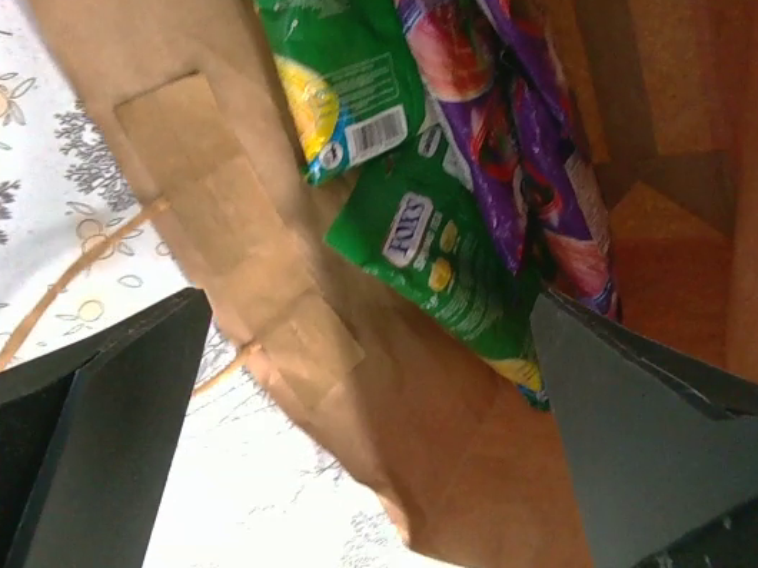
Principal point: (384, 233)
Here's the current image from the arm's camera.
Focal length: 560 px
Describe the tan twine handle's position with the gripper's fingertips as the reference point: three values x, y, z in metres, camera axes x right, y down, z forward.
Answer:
(-0.087, -0.029, 0.074)
